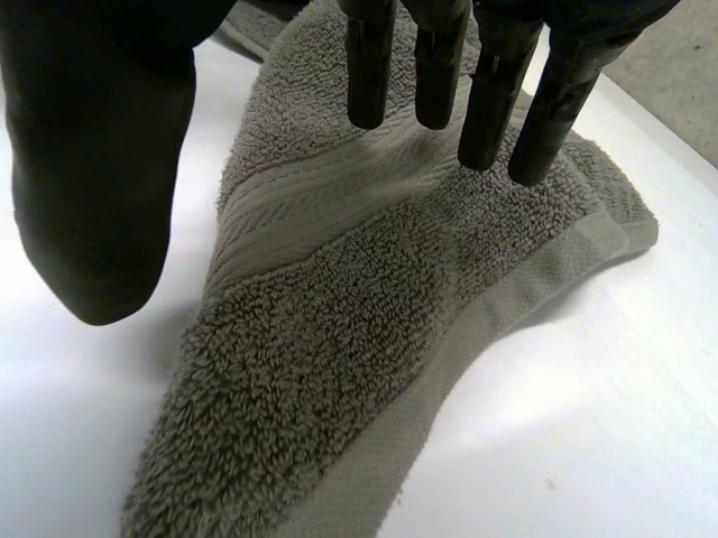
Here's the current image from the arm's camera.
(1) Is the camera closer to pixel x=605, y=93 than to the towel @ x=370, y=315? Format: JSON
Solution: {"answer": false}
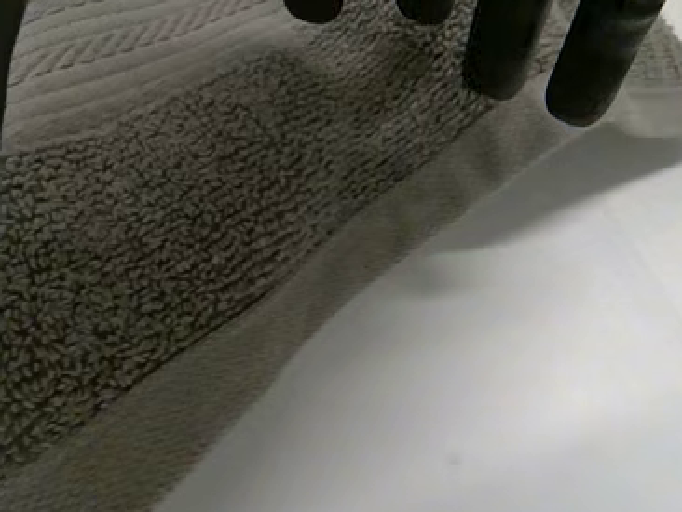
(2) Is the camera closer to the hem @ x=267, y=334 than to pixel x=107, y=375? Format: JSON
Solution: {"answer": false}
